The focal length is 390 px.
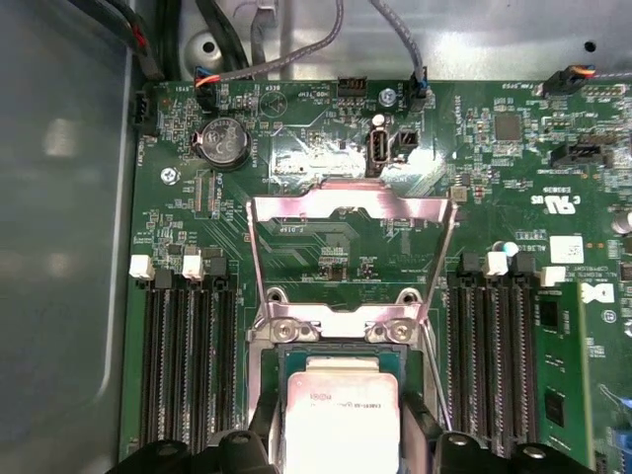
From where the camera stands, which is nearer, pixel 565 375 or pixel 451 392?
pixel 565 375

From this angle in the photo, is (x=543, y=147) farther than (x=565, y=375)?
Yes

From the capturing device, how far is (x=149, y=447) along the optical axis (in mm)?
97

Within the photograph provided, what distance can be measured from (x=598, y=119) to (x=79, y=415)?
0.239 metres

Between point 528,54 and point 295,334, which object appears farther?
point 528,54

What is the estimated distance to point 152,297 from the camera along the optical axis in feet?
0.529

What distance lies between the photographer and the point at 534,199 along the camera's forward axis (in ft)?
0.541

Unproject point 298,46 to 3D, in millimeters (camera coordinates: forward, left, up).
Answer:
(192, 9, 96)

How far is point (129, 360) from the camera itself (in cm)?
16.0

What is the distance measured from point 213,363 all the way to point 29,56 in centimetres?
12.2

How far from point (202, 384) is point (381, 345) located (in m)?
0.074

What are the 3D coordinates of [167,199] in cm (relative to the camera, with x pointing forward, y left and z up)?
(16.9, 6.5, 1.8)

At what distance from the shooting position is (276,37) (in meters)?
0.193

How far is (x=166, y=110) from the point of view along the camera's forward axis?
0.570 feet

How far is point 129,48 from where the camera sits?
167mm

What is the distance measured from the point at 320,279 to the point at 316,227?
0.073 feet

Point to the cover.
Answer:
(326, 201)

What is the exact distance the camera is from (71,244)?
13.3 centimetres
